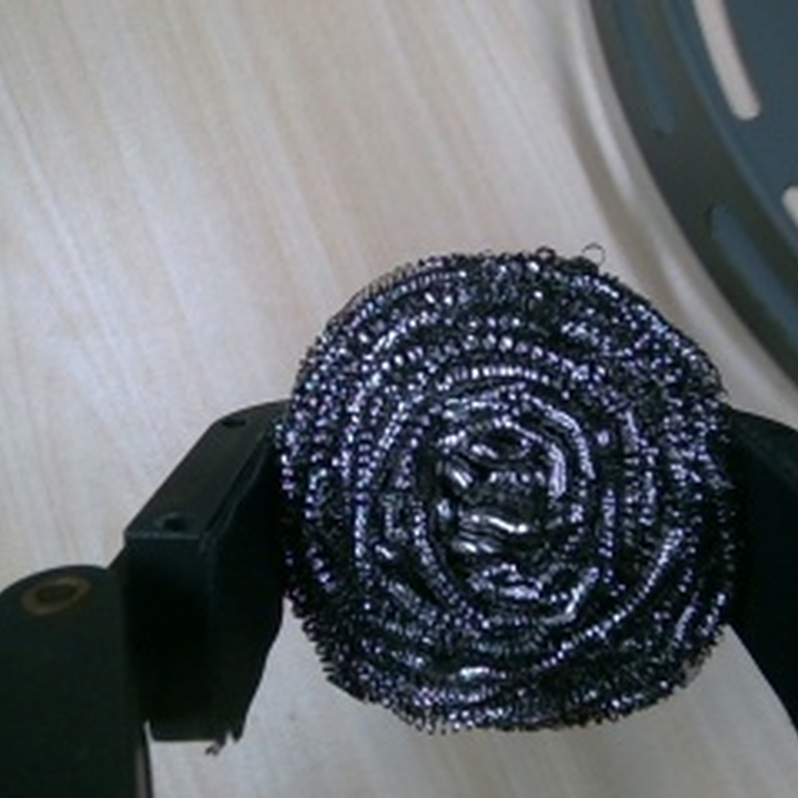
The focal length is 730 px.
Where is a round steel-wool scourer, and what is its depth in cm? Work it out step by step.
Pixel: (507, 423)
Endpoints: (491, 254), (521, 725)
Size in the image = sqrt((521 - 491)^2 + (725 - 254)^2) = 472 px
Physical size: about 4.8 cm
Depth = focal length * physical size / size in the image = 730 * 4.8 / 472 = 7.4 cm
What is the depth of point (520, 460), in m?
0.071
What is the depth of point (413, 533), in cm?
7.1
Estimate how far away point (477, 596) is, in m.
0.070
